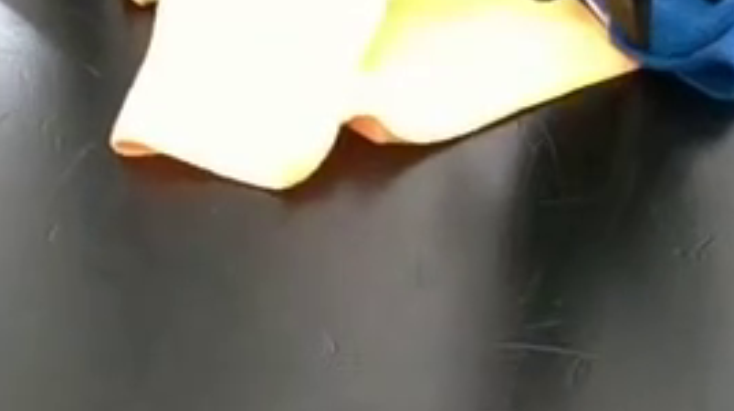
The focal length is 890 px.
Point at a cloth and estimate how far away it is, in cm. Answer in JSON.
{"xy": [327, 31], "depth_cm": 37.7}
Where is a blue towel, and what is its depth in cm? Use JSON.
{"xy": [721, 39], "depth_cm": 37.5}
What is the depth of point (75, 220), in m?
0.322
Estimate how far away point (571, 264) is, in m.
0.308
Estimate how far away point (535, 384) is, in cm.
26.7
